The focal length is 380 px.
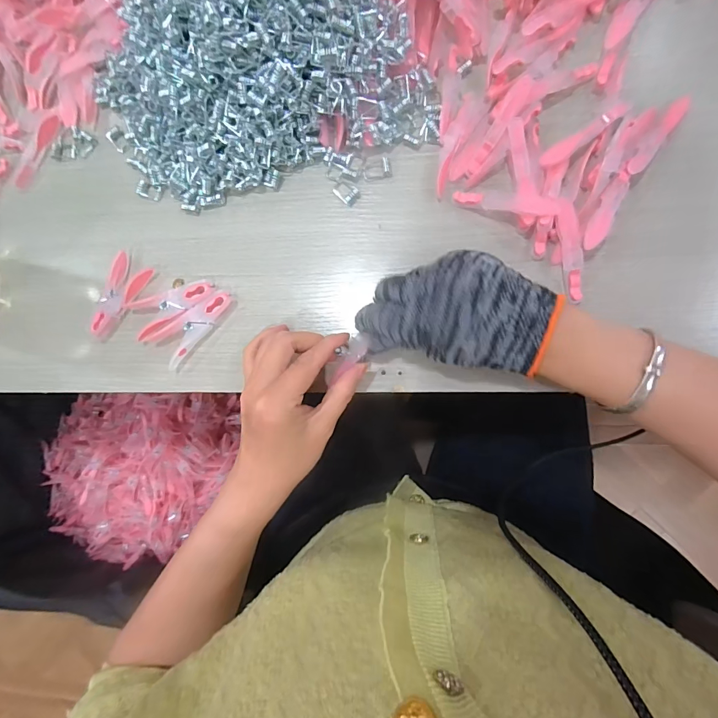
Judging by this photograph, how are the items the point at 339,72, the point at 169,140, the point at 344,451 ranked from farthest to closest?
1. the point at 344,451
2. the point at 169,140
3. the point at 339,72

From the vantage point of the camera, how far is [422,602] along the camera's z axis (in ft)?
0.733

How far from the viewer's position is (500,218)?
30.2 cm

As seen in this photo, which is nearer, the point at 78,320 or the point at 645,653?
the point at 645,653

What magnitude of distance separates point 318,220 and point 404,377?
6.06 inches

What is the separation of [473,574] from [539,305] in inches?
6.95

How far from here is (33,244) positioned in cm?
36.5

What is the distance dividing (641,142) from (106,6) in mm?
473

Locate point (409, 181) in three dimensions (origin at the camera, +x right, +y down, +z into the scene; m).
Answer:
(0.043, -0.148, 0.313)

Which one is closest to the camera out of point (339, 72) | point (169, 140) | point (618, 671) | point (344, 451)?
point (618, 671)

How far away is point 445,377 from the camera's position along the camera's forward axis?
0.299 meters

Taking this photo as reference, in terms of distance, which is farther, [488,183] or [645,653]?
[488,183]

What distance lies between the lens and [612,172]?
272 mm

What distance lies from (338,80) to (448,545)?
0.370 metres

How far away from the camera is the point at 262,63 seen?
28.6 cm

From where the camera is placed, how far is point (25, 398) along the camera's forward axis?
861 mm

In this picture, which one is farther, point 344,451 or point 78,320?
point 344,451

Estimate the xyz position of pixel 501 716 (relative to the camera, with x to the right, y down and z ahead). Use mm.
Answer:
(63, 158, 166)

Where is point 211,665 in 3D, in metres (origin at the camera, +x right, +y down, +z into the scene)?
(-0.087, 0.181, 0.222)

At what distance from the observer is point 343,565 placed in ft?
0.843

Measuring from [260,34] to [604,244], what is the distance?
302 millimetres

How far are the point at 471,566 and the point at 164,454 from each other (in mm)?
679

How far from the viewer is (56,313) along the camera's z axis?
348 millimetres
